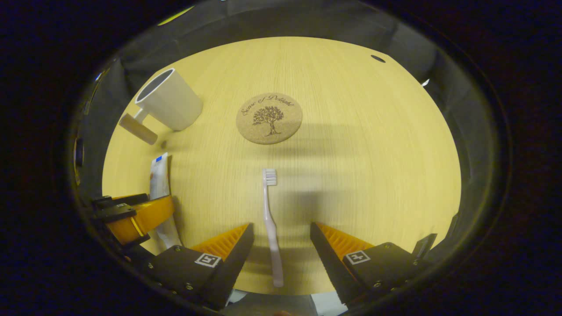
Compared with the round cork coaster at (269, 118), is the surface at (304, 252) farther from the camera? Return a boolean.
false
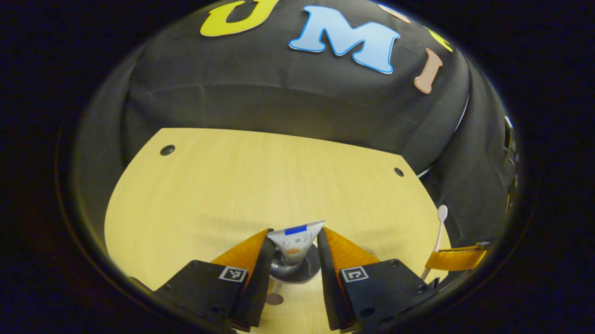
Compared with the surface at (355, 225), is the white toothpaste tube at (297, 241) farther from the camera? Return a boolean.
false
